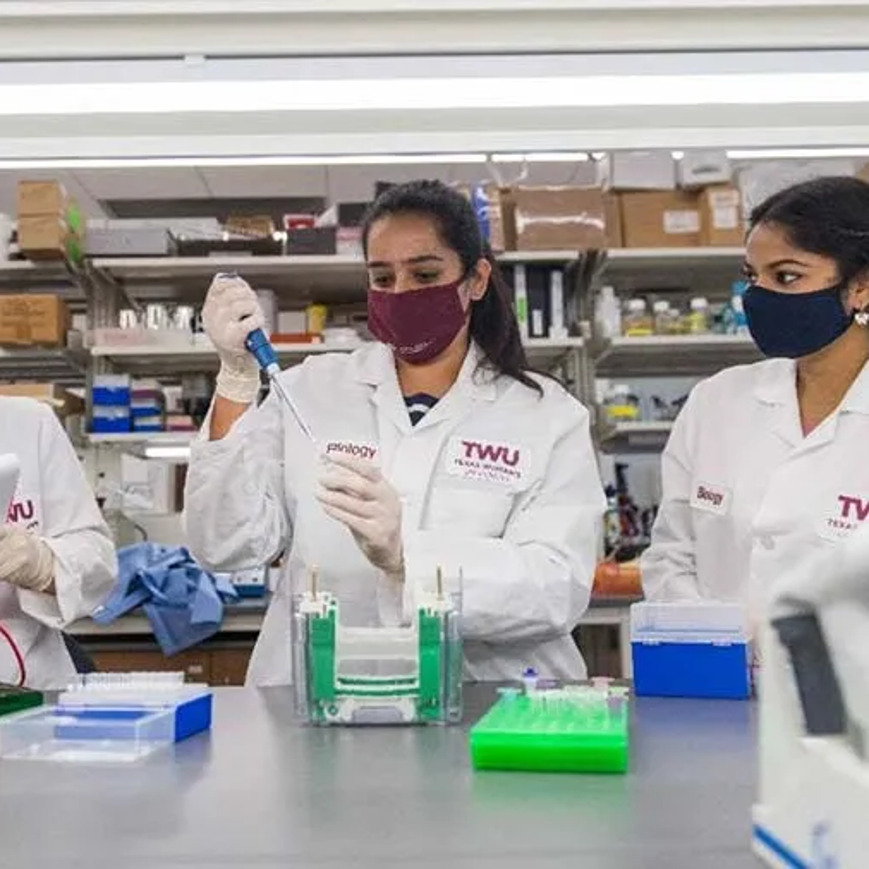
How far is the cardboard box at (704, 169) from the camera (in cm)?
390.8
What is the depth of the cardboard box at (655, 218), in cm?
398.2
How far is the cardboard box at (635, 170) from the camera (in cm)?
400.0
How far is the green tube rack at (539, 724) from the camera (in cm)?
82.7
